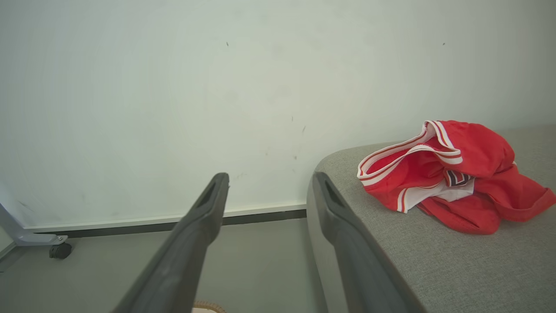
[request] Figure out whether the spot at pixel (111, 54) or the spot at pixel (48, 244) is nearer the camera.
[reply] The spot at pixel (111, 54)
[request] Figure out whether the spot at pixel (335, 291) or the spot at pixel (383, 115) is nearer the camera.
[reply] The spot at pixel (335, 291)
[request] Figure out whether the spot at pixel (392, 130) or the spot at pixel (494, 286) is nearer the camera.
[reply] The spot at pixel (494, 286)
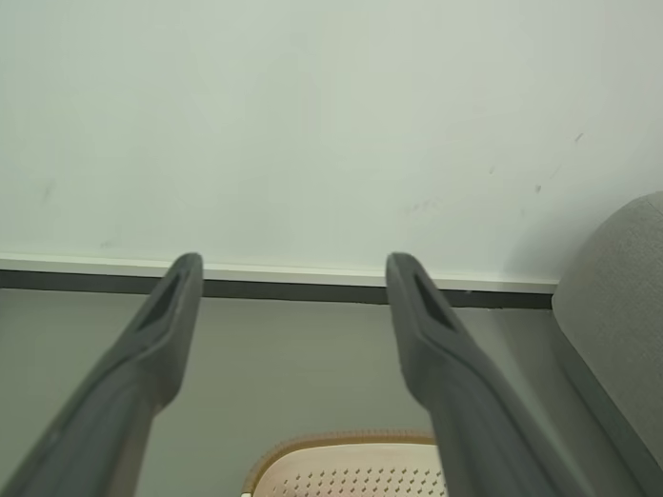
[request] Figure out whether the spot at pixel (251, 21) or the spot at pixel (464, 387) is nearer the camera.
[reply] The spot at pixel (464, 387)
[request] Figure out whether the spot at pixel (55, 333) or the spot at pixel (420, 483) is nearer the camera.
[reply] The spot at pixel (420, 483)
